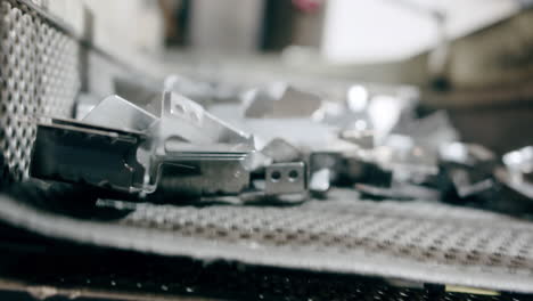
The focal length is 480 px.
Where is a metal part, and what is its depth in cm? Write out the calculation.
Location: (88, 155)
Endpoints: (34, 146), (144, 168)
Apparent size = √((144 - 34)² + (168 - 146)²) = 112 px
Physical size ≈ 5.0 cm
Distance = focal length × physical size / apparent size = 480 × 5.0 / 112 = 21.4 cm
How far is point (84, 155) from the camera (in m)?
0.213
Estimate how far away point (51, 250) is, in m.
0.190
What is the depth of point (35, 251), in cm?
19.0
